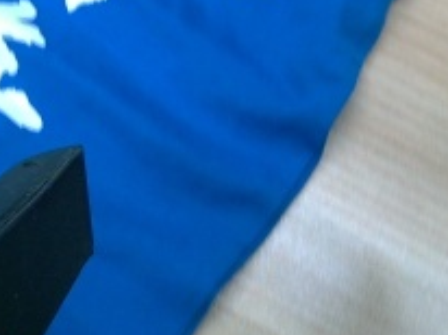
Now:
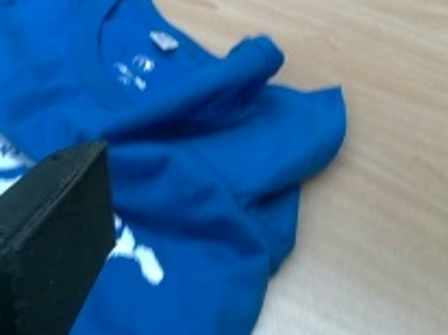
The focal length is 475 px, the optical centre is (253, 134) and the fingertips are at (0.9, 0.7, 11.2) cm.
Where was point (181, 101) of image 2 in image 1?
out of view
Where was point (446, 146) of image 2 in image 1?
out of view
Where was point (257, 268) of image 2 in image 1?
out of view
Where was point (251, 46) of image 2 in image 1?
out of view
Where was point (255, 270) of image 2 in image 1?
out of view
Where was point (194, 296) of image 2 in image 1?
[307, 5]
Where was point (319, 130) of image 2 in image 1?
out of view
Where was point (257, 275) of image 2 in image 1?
out of view
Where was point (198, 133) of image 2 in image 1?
out of view
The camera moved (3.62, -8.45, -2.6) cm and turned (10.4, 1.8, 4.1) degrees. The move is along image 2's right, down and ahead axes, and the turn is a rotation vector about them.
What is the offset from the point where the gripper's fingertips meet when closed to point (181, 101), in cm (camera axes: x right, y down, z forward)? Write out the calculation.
In image 1: out of view, so can't triangulate
Estimated depth ~ 21.7 cm
Right of the camera = (x - centre x) * depth / focal length = (181 - 253) * 21.7 / 475 = -3.3 cm
Down from the camera = (y - centre y) * depth / focal length = (101 - 134) * 21.7 / 475 = -1.5 cm
From the fingertips = (right, down, depth) - fingertips = (-3.3, -1.5, 21.7) - (0.9, 0.7, 11.2) = (-4.2, -2.2, 10.5) cm
Is that point where the fingertips would close? no
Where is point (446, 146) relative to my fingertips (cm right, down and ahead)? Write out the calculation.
In image 1: out of view, so can't triangulate
Estimated depth ~ 25.5 cm
Right of the camera = (x - centre x) * depth / focal length = (446 - 253) * 25.5 / 475 = 10.4 cm
Down from the camera = (y - centre y) * depth / focal length = (146 - 134) * 25.5 / 475 = 0.6 cm
From the fingertips = (right, down, depth) - fingertips = (10.4, 0.6, 25.5) - (0.9, 0.7, 11.2) = (9.5, -0.1, 14.3) cm
Is that point where the fingertips would close? no
